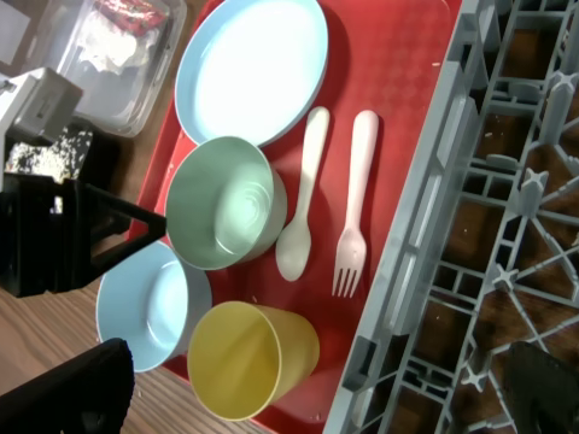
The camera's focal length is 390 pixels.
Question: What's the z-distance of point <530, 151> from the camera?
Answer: The z-distance from the camera to point <530, 151> is 0.257 m.

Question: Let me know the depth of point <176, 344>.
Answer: Relative to the camera, point <176, 344> sits at a depth of 0.340 m.

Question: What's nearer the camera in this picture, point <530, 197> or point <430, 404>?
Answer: Of point <530, 197> and point <430, 404>, the camera is closer to point <530, 197>.

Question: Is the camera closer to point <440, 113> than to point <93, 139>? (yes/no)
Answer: Yes.

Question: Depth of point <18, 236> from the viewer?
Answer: Measured from the camera, point <18, 236> is 0.218 m away.

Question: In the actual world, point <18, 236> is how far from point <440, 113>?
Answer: Point <440, 113> lies at a distance from point <18, 236> of about 0.237 m.

